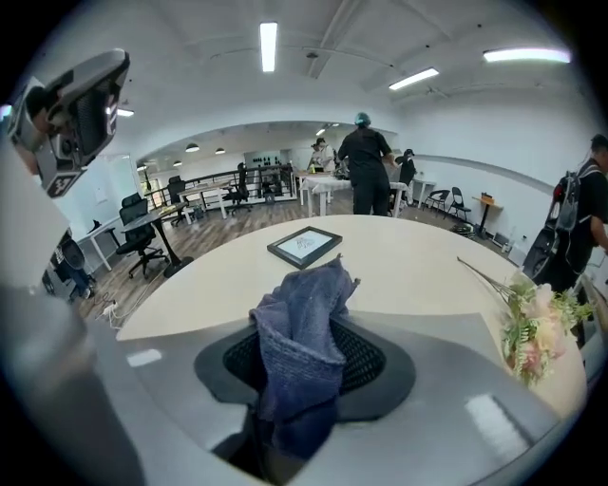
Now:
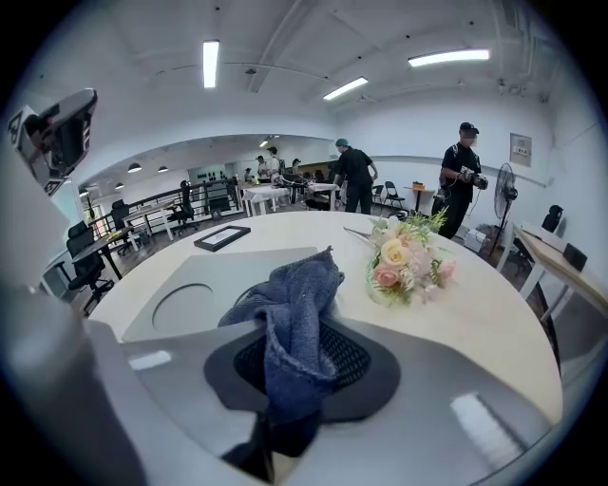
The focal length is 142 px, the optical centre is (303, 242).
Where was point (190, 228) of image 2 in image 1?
[243, 209]
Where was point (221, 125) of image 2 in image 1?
[280, 110]
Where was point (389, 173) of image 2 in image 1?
[457, 178]
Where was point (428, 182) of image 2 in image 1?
[498, 197]
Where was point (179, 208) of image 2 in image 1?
[234, 189]
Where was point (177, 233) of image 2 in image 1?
[230, 213]
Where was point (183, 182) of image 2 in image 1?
[241, 165]
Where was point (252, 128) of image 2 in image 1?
[310, 115]
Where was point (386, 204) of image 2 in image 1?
[450, 213]
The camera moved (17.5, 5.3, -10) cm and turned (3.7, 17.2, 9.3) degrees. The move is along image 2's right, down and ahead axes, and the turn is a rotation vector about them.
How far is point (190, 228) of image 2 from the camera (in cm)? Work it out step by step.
Same point in image 1: (243, 209)
Lens distortion: too large to triangulate
Depth ~ 291.5 cm
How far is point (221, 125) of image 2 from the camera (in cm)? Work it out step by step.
Same point in image 1: (280, 110)
Lens distortion: too large to triangulate
Depth ~ 266.7 cm
